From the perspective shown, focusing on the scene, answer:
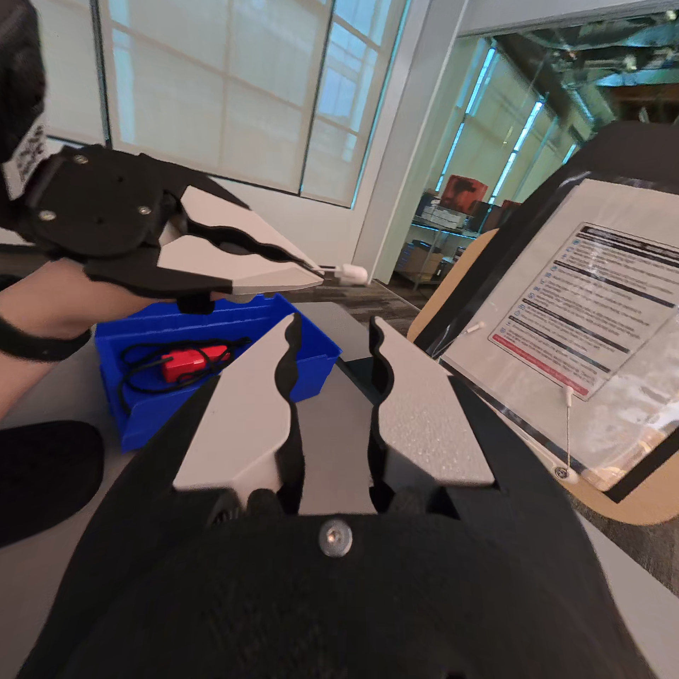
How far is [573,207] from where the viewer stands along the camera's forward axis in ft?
1.177

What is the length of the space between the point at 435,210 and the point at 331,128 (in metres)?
1.445

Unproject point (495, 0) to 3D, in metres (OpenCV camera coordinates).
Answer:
(1.266, -2.745, 2.309)

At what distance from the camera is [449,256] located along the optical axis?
168.11 inches

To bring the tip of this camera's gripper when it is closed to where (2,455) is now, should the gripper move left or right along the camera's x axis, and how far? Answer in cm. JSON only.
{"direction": "left", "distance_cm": 33.4}

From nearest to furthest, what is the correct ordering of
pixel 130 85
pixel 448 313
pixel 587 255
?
pixel 587 255 < pixel 448 313 < pixel 130 85

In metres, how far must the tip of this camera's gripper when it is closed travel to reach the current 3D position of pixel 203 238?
0.098

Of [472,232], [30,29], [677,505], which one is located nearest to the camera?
[30,29]

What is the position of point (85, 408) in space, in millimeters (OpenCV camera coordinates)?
(-328, 89, 369)

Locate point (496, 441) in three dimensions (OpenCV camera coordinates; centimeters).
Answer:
(3.9, 2.6, 7.1)

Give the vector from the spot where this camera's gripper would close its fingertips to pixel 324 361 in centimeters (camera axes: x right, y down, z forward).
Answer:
(-2.2, 4.7, 28.7)

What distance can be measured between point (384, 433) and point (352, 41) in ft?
11.772

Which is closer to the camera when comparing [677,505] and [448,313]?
[677,505]

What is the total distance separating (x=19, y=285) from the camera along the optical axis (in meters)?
0.182

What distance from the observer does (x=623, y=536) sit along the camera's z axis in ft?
4.344

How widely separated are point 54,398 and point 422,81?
3674mm

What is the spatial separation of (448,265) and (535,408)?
4147 millimetres

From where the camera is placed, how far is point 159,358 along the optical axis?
1.515ft

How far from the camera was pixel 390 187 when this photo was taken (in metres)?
3.168

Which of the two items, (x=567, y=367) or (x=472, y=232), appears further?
(x=472, y=232)

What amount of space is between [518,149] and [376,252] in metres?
3.317

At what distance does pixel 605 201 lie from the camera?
1.115 feet

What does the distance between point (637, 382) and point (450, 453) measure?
0.358 metres

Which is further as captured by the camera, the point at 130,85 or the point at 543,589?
the point at 130,85

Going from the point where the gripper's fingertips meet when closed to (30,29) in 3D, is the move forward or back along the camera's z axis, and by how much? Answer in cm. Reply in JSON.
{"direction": "back", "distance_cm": 5.7}

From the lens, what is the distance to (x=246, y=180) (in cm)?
262.3

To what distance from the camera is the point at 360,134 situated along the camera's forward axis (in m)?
2.987
